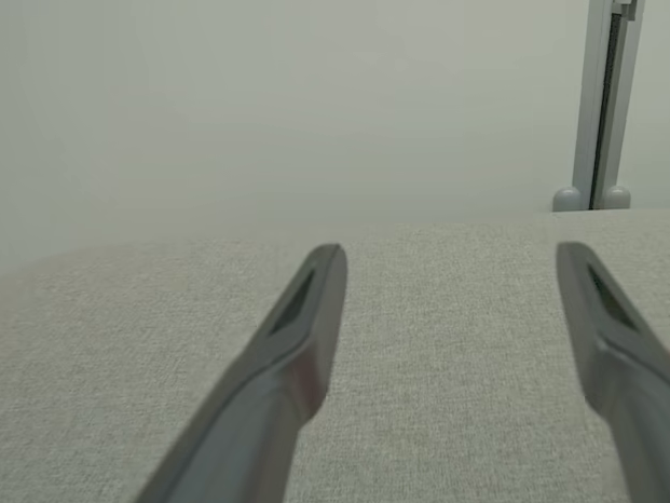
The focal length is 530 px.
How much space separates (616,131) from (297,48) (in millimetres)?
441

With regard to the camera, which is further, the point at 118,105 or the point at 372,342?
the point at 118,105

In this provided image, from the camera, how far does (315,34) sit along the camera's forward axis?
66.3cm

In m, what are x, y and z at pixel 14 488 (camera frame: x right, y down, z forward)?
(-0.132, 0.100, 0.258)

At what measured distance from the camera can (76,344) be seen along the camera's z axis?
345mm

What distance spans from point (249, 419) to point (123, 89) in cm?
74.8

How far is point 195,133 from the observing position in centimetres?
75.2

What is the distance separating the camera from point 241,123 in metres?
0.737

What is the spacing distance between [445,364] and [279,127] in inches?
20.92

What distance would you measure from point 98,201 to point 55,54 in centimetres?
20.1

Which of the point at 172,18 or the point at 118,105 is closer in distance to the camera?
the point at 172,18

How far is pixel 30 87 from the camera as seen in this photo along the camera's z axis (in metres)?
0.753

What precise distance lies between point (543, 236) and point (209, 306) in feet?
0.764

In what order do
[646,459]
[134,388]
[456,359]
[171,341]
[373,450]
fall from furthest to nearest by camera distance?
1. [171,341]
2. [134,388]
3. [456,359]
4. [373,450]
5. [646,459]

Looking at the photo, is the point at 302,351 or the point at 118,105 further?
the point at 118,105

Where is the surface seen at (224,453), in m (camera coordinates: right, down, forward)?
(-0.012, 0.024, 0.068)

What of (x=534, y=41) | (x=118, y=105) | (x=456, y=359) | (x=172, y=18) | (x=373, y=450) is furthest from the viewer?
(x=118, y=105)

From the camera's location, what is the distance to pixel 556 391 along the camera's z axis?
0.236 m

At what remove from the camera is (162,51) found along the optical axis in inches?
27.72

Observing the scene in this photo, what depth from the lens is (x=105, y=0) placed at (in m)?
0.682

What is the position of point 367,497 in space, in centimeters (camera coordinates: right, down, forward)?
(1.3, 9.6, 21.3)

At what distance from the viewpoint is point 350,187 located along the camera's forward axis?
76.0 centimetres

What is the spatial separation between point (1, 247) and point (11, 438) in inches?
27.24
